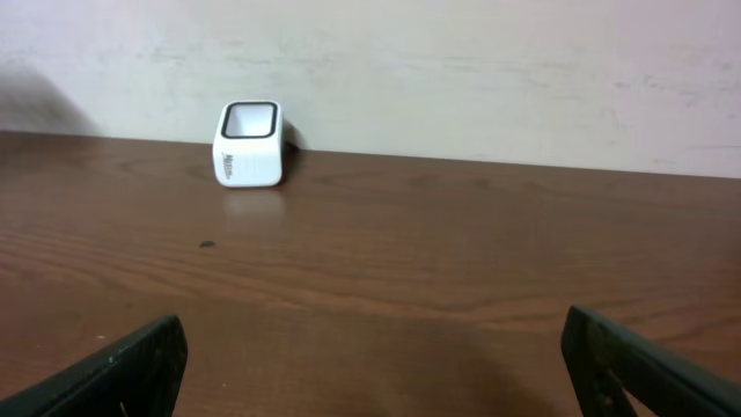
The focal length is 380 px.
I need the width of the white barcode scanner. A rough figure will do. 87 mm
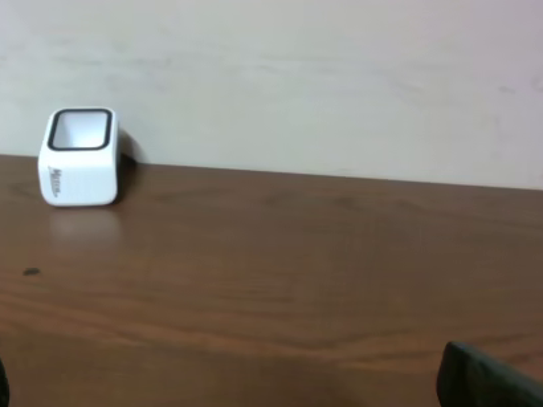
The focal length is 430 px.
I need the width of the single scanner. A rough figure will do. 89 mm
